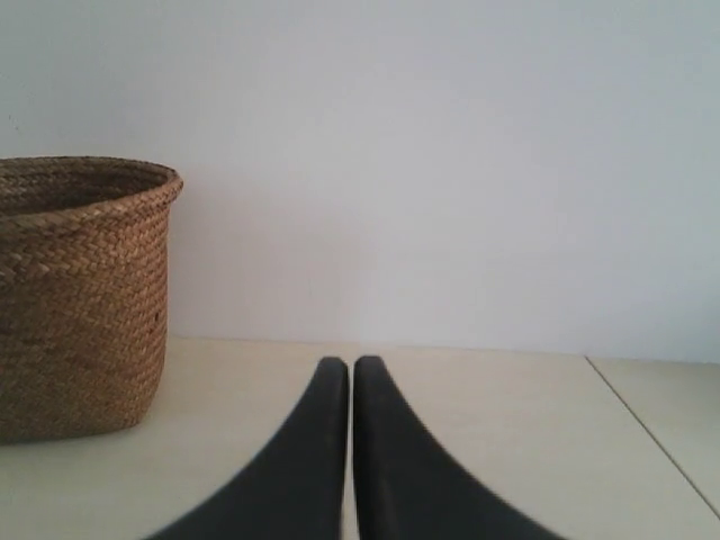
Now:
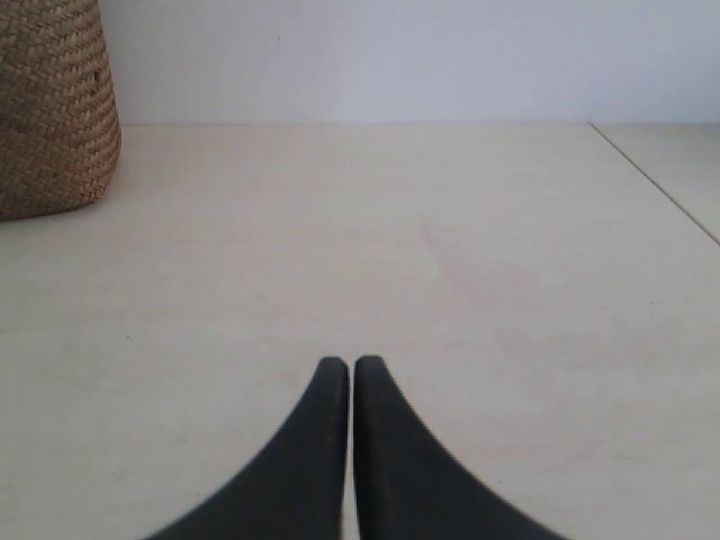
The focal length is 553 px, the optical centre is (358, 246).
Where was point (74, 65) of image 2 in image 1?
[141, 312]
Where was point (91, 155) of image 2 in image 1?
[140, 384]
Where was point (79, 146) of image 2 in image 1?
[132, 378]
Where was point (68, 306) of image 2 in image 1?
out of view
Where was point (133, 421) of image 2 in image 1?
out of view
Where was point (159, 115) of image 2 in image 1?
[199, 330]
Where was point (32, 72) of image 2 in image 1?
[107, 322]
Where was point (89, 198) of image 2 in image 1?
[131, 422]
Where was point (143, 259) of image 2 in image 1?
[173, 492]
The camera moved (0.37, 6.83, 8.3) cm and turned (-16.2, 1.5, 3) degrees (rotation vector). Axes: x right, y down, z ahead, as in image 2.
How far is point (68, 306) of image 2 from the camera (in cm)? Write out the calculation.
Same point in image 1: out of view, so can't triangulate
Depth ≈ 39.0 cm
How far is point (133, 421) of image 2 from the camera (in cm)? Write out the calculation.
Same point in image 1: out of view, so can't triangulate
Depth ≈ 31.3 cm
